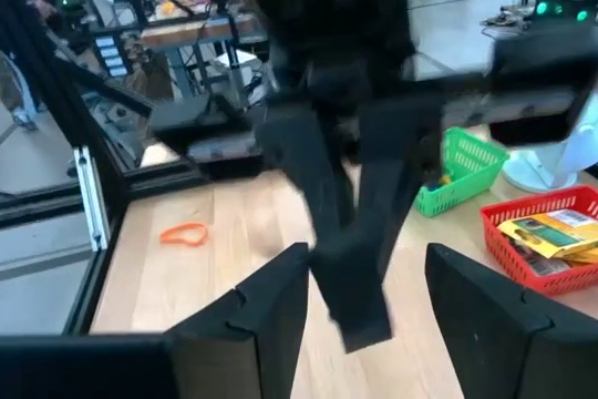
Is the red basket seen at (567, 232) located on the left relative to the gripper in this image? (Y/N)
N
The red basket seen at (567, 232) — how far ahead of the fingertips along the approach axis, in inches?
10.0 in ahead.
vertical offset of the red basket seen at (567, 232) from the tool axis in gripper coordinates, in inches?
You'd move 4.5 in down.
